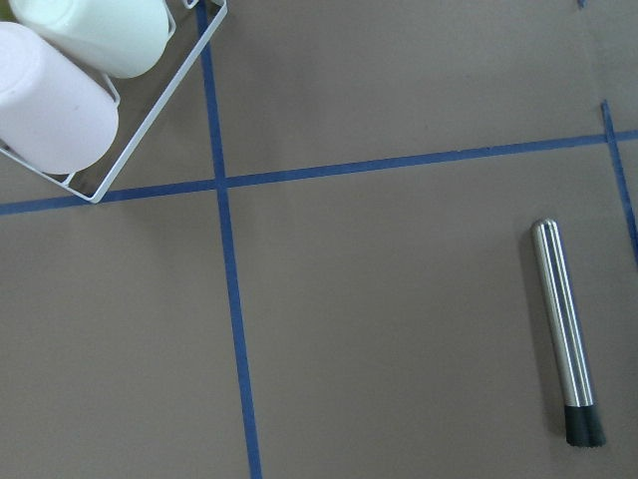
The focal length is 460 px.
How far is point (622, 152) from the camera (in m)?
0.478
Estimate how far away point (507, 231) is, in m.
0.453
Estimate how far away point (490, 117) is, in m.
0.467
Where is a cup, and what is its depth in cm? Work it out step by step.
Position in the image: (58, 117)
Edges: (7, 143), (72, 63)
Span in pixels = √((72 - 7)² + (143 - 63)²) = 103 px
Actual span ≈ 6.5 cm
Depth = focal length × actual span / span in pixels = 460 × 6.5 / 103 = 29.0 cm
